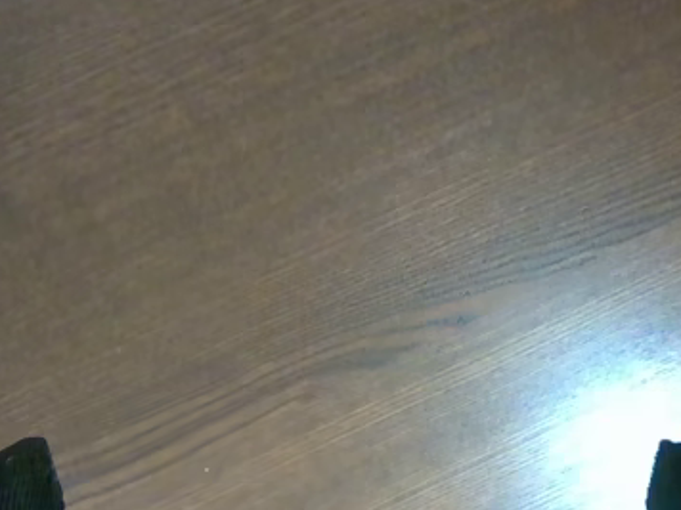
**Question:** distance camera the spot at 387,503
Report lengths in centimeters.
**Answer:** roughly 34.1 centimeters

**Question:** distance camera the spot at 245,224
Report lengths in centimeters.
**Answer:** roughly 32.9 centimeters

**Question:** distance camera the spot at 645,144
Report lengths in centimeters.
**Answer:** roughly 33.6 centimeters

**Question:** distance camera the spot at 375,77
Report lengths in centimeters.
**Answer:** roughly 32.8 centimeters

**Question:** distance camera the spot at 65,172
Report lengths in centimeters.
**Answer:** roughly 32.4 centimeters

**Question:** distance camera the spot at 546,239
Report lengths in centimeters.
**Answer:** roughly 33.6 centimeters

